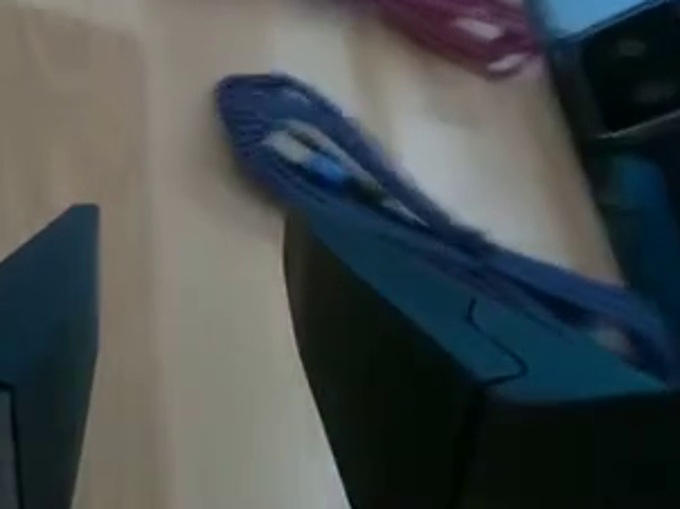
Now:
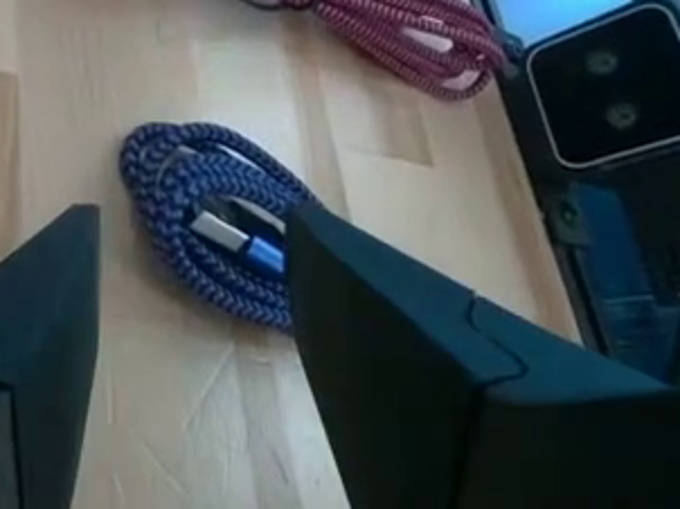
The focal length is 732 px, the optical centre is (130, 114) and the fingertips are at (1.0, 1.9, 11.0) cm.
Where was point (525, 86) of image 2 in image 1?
[573, 69]
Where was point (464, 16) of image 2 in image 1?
[507, 9]
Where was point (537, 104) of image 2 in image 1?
[583, 84]
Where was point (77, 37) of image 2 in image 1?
[184, 10]
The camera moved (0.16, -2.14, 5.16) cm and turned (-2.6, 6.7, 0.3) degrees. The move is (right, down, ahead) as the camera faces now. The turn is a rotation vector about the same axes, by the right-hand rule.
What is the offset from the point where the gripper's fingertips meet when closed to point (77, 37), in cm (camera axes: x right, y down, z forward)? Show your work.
In image 1: (184, 10)
Lens distortion: small
Without the rotation = (184, 10) rotated by (2.6, -6.7, -0.3) degrees = (98, -24)
Shift in y = -24 - 37 = -61 px
Pixels from centre = -24 - 114 = -138 px
Depth = (focal length × move down - pixels from centre × move ahead) / shift = (732 × (-2.14) - (-138) × 5.16) / (-61) = (-1566.48 - (-712.08)) / (-61) = -854.4 / (-61) = 14.0 cm
Right of the camera = (x - centre x) × depth / focal length = (77 - 130) × 14.0 / 732 = -1.0 cm
Down from the camera = (y - centre y) × depth / focal length = (37 - 114) × 14.0 / 732 = -1.5 cm
From the fingertips = (right, down, depth) - fingertips = (-1.0, -1.5, 14.0) - (1.0, 1.9, 11.0) = (-2.0, -3.4, 3.0) cm
Would the fingertips close on that exact spot? no
